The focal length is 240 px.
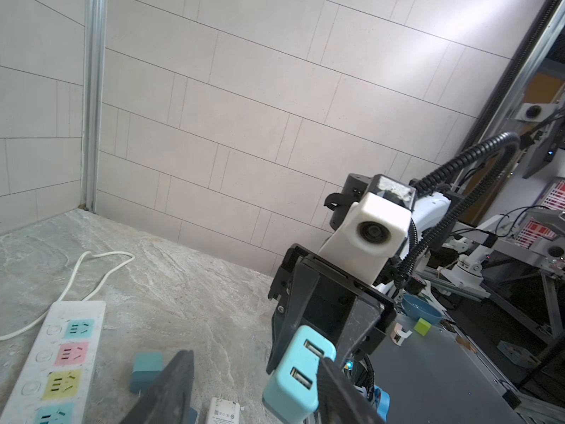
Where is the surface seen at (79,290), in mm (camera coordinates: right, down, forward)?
(-397, 144, 417)

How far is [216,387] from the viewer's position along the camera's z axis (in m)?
0.361

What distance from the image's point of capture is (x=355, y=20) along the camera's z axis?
603 mm

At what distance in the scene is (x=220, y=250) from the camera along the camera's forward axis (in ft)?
2.528

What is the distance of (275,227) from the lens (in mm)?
751

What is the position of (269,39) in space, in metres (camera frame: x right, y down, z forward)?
(-0.038, -0.402, 0.609)

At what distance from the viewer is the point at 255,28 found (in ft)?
1.977

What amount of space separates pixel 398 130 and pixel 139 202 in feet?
2.573

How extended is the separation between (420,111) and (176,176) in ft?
2.272

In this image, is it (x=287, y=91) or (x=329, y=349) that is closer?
(x=329, y=349)

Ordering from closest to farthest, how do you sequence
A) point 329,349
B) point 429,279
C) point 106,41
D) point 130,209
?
point 329,349 → point 106,41 → point 130,209 → point 429,279

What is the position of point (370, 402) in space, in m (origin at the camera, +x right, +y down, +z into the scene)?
(0.156, 0.321, 0.432)

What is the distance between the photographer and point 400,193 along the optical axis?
0.591 feet

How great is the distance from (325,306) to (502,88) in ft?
2.243

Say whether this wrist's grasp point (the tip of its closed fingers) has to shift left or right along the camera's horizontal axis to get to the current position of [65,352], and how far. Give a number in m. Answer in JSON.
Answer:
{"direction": "left", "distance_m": 0.293}

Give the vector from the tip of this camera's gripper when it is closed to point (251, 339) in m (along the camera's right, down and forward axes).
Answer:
(-0.054, 0.192, 0.383)

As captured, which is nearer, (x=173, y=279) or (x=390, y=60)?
(x=173, y=279)

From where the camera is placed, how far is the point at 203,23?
1.960 feet

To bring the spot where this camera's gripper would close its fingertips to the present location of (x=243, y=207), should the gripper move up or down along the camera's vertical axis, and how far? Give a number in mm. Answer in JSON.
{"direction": "up", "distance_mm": 64}

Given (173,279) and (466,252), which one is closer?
(173,279)

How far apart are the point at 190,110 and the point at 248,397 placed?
649 millimetres

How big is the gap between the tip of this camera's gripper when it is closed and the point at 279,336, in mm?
73

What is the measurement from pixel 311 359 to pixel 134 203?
2.545ft

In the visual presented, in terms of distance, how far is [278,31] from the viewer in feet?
1.986

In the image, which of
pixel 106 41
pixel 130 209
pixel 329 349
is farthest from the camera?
pixel 130 209

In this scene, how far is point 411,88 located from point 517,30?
0.222 metres

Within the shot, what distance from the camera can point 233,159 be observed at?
27.23 inches
